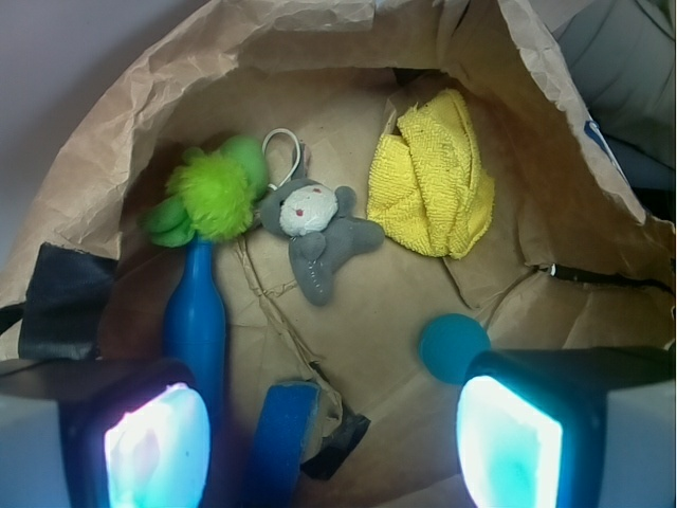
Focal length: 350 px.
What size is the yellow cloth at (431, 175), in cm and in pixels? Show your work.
Actual size ≈ 9.4 cm
Endpoints: (427, 256), (436, 94)
Apparent size = sqrt((436 - 427)^2 + (256 - 94)^2) = 162 px
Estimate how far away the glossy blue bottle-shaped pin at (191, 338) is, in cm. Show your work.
Actual size ≈ 3.2 cm
Endpoints: (163, 338), (226, 338)
Apparent size = 226 - 163 = 63 px
Distance from the camera = focal length * actual size / apparent size = 350 * 3.2 / 63 = 17.8 cm
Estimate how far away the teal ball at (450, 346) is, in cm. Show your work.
Actual size ≈ 3.9 cm
Endpoints: (430, 372), (472, 319)
Apparent size = sqrt((472 - 430)^2 + (372 - 319)^2) = 68 px
Distance from the camera = focal length * actual size / apparent size = 350 * 3.9 / 68 = 20.1 cm
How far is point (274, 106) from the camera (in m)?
0.203
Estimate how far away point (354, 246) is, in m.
0.196
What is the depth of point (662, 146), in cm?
35.2
